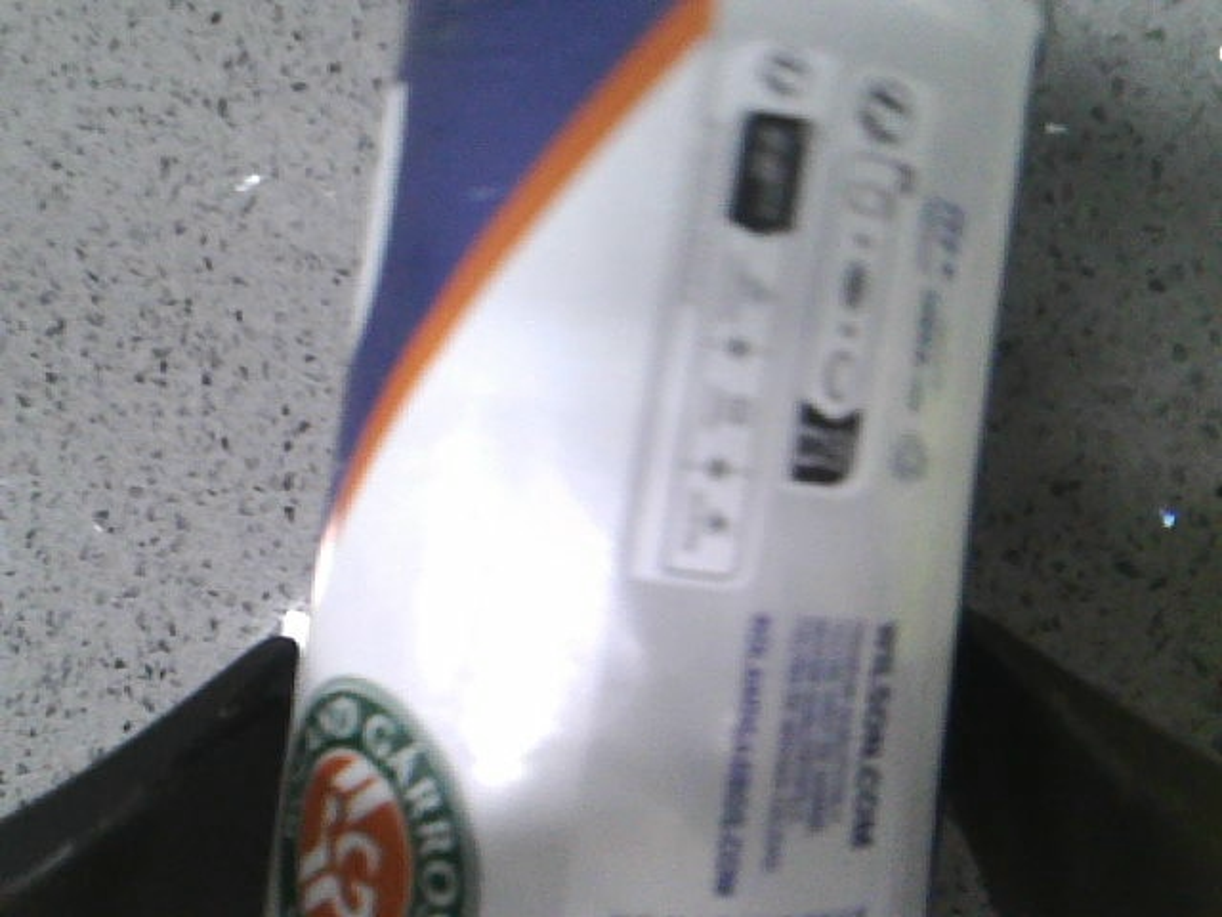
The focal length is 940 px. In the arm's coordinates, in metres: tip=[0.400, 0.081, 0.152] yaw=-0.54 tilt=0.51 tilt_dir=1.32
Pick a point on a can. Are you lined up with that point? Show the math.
Can: at (671, 476)
Going straight down, the gripper lands at: (629, 694)
Offset right in the picture ≈ 0.011 m
Offset up in the picture ≈ 0.023 m
Picture right, in the arm's axes = (cos(yaw), sin(yaw)) = (cos(-0.54), sin(-0.54)) = (0.858, -0.514)
Picture up, in the arm's axes = (-sin(yaw), cos(yaw)) = (0.514, 0.858)
Move = offset right × picture right + offset up × picture up = 0.011 × (0.858, -0.514) + 0.023 × (0.514, 0.858) = (0.021, 0.014) m
New position = tip + move = (0.400, 0.081) + (0.021, 0.014) = (0.421, 0.095) m
Length of the move = √(0.021² + 0.014²) = 0.025 m
Lined up (within 0.02 m)? 0.025 ≥ 0.02, so no
